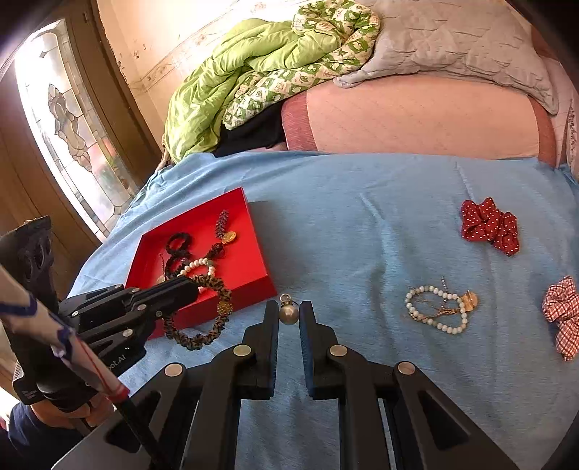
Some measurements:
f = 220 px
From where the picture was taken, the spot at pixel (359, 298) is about 21.5 centimetres away.
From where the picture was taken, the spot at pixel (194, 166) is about 63.1 centimetres away.
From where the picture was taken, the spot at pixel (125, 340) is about 9.5 centimetres away.
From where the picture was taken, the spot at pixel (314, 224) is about 31.8 centimetres away.
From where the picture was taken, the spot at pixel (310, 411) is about 14.7 centimetres away.
